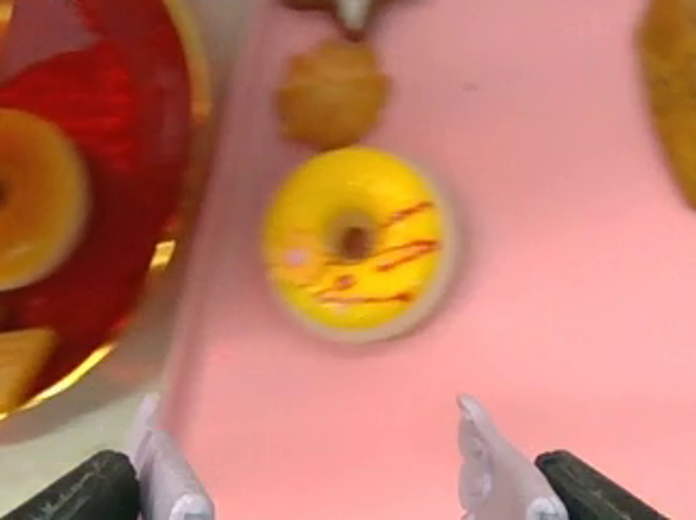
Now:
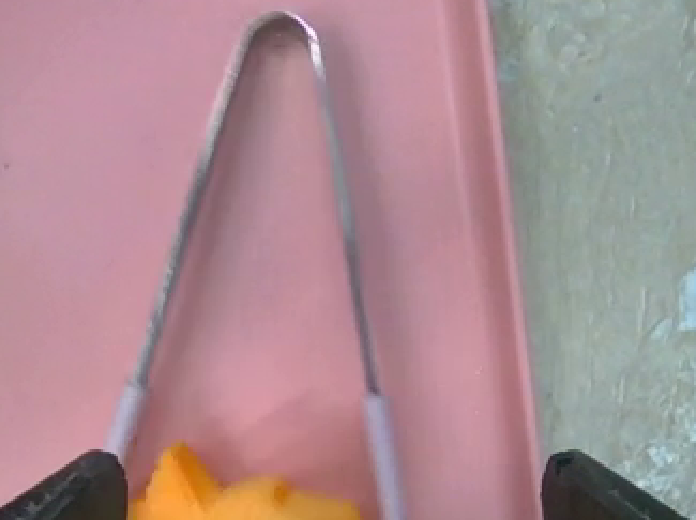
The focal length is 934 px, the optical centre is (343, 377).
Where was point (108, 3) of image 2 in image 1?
[592, 217]
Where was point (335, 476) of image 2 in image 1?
out of view
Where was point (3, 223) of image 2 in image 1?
[475, 321]
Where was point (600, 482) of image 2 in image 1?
on the gripper
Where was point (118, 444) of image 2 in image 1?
[493, 481]
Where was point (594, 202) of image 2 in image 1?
out of view
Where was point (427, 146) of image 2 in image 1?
out of view
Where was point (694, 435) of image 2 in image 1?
out of view
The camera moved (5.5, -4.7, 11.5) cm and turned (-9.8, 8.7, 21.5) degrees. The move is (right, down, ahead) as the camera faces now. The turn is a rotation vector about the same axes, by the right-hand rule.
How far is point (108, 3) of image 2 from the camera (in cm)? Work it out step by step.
Match in image 1: (592, 217)
Lens distortion: small
Corrected for the turn = (592, 217) rotated by (9.8, -8.7, -21.5) degrees = (349, -2)
Shift in x = 349 - 108 = 241 px
Pixels from centre = 349 - 343 = 6 px
Depth = (focal length × move right - pixels from centre × move ahead) / shift = (934 × 5.5 - 6 × 11.5) / 241 = (5137 - 69) / 241 = 5068 / 241 = 21.0 cm
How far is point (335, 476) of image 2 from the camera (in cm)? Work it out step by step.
Match in image 1: out of view, so can't triangulate
Estimated depth ≈ 22.4 cm
